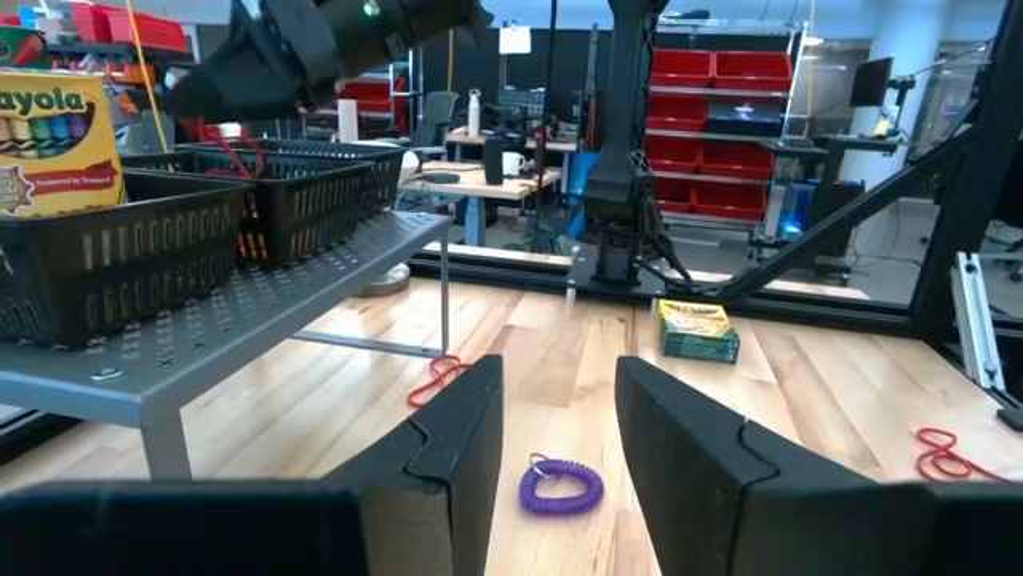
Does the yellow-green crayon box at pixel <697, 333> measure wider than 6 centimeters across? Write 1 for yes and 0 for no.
1
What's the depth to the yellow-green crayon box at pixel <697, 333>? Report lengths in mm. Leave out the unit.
516
